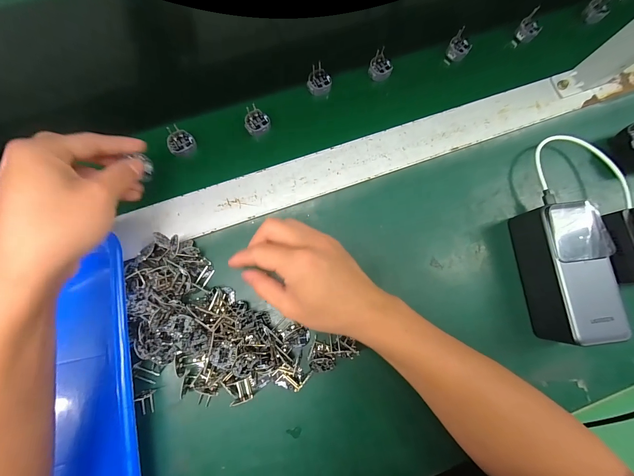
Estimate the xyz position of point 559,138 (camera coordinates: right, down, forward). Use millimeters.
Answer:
(271, -111, 325)

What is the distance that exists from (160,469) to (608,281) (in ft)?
1.456

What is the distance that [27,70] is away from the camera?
0.405 m

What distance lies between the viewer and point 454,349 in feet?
0.806

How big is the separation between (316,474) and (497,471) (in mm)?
157

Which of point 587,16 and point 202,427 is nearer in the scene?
point 202,427

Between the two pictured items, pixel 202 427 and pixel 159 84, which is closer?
pixel 202 427

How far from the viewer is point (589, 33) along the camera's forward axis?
0.382m

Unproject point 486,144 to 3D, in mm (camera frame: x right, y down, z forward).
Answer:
(196, -108, 337)

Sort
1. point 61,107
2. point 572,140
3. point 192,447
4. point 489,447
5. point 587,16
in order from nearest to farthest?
point 489,447
point 192,447
point 572,140
point 587,16
point 61,107

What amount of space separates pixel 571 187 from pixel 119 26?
62.9 centimetres

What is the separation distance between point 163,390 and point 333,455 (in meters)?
0.177

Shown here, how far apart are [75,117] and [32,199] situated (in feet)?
1.219

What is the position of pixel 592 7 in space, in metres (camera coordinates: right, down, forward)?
(0.353, -0.294, 0.372)

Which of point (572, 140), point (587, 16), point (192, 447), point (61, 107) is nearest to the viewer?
point (192, 447)

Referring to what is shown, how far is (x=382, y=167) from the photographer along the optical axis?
0.330 meters

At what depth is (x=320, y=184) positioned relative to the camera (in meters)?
0.323

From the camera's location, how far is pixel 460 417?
0.767 ft

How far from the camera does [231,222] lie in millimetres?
314

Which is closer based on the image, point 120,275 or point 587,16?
point 120,275

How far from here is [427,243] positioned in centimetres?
31.9

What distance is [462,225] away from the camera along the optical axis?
0.324 meters

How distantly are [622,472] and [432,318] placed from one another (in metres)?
0.162
